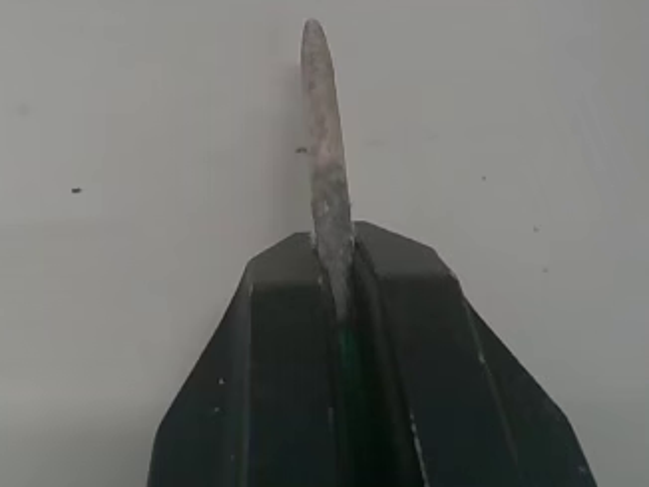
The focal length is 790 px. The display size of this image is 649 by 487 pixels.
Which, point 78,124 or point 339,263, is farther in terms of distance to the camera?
point 78,124

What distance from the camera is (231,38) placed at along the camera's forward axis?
0.13 m

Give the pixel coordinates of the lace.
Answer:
[323, 136]

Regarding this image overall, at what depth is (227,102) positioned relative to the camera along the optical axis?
0.12 meters

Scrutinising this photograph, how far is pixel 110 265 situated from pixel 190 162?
0.77 inches

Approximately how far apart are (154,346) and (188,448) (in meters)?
0.04

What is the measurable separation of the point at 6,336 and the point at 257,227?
37 millimetres

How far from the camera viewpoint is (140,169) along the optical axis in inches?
4.51

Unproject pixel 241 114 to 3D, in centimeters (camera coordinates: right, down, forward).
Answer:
(-1.3, -2.0, 12.0)

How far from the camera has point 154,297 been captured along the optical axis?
0.11 metres

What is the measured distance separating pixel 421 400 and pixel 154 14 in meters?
0.09

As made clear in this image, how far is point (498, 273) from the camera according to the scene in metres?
0.11

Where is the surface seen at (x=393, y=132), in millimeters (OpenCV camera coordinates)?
(10, -17, 121)

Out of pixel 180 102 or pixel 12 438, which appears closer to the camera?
pixel 12 438

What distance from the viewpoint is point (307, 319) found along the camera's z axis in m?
0.07

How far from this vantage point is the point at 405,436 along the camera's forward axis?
6.5 cm

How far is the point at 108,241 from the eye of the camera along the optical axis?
10.9 centimetres
